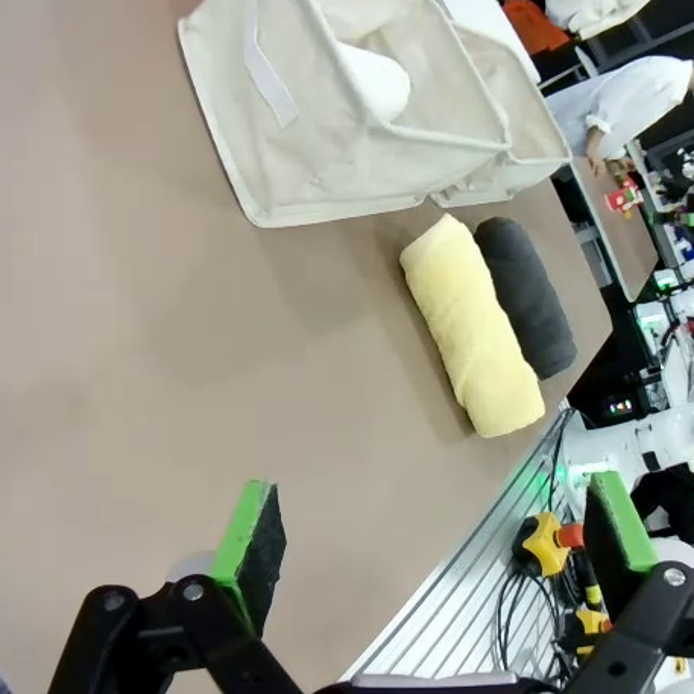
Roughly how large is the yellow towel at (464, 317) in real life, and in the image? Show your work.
True size ~ 21.0 cm
Opposite edges: (426, 232), (514, 429)
Size in pixels = sqrt((514 - 426)**2 + (429 - 232)**2) = 216 px
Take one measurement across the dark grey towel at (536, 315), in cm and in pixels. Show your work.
True size ~ 20.7 cm
Opposite edges: (492, 219), (561, 370)
Size in pixels = sqrt((561 - 492)**2 + (370 - 219)**2) = 166 px
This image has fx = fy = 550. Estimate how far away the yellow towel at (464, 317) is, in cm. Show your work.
Distance = focal length * true size / size in pixels = 550 * 21.0 / 216 = 53.5 cm
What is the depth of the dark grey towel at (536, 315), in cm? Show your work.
Distance = focal length * true size / size in pixels = 550 * 20.7 / 166 = 68.6 cm
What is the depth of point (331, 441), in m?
0.41
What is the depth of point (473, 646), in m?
0.67
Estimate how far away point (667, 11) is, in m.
3.40
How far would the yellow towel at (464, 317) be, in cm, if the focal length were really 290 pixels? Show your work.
Distance = focal length * true size / size in pixels = 290 * 21.0 / 216 = 28.2 cm
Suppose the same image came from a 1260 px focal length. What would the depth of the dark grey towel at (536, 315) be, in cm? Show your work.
Distance = focal length * true size / size in pixels = 1260 * 20.7 / 166 = 157.1 cm
